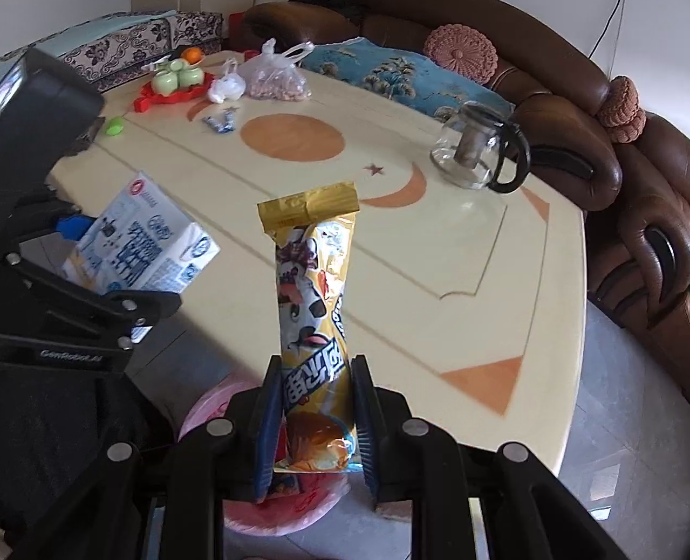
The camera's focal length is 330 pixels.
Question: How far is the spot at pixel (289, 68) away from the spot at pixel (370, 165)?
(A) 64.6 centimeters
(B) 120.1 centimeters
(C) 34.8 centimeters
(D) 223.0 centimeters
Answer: (C)

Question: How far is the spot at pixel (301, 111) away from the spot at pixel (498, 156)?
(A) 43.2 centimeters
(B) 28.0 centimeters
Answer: (A)

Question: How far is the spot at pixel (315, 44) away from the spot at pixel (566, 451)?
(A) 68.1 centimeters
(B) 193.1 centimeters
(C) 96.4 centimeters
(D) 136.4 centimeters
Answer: (B)

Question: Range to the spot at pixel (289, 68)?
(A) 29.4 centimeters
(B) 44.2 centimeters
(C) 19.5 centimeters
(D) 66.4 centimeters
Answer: (D)

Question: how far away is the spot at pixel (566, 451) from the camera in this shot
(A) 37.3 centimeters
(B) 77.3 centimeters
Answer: (B)

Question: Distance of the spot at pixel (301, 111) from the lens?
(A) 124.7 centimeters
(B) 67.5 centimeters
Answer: (B)

